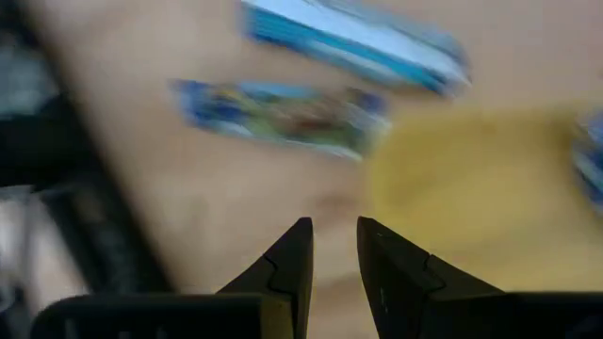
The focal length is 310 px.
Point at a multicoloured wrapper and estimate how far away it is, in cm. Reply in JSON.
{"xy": [332, 121], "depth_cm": 19.5}
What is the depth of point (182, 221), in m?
0.248
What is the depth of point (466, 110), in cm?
17.5
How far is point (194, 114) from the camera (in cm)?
21.9
